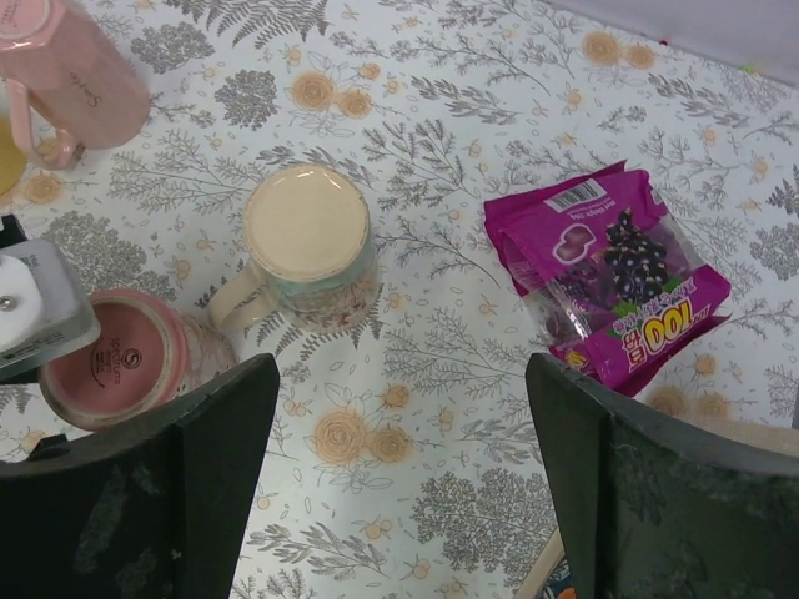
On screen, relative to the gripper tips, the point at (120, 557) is lower.
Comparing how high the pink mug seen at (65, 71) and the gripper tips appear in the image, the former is higher.
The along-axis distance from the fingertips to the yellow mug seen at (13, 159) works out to 28 cm.
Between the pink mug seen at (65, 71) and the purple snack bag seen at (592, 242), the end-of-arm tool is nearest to the purple snack bag.
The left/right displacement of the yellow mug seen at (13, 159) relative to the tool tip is 33 cm to the left.
